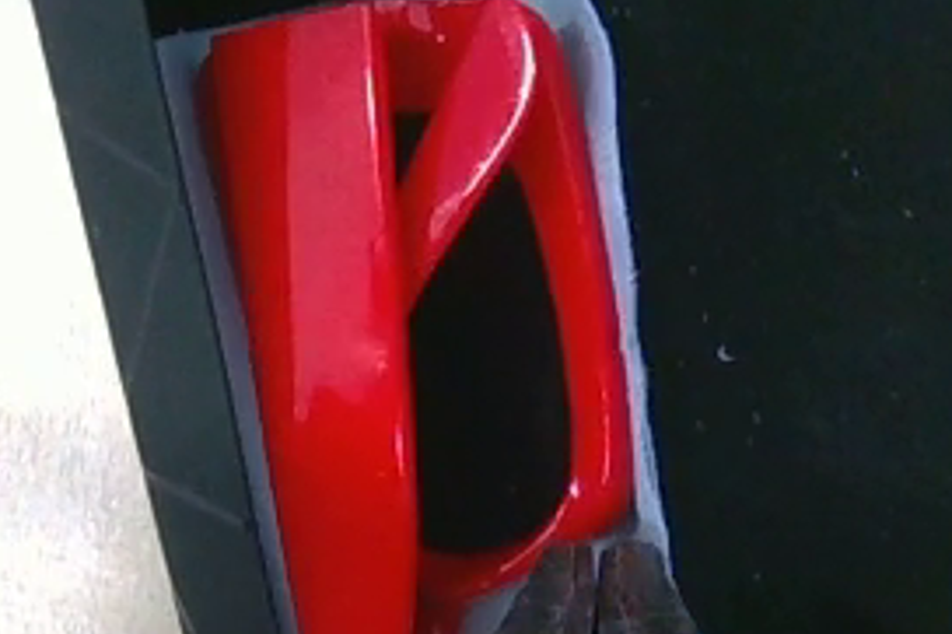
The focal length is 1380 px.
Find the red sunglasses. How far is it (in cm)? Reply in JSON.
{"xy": [341, 302], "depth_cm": 13.2}
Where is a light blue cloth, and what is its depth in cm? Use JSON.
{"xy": [593, 22], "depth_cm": 14.1}
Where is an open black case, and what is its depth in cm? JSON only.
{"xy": [901, 267], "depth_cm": 13.6}
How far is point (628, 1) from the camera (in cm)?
14.0
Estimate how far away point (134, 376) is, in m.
0.14
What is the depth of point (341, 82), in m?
0.13
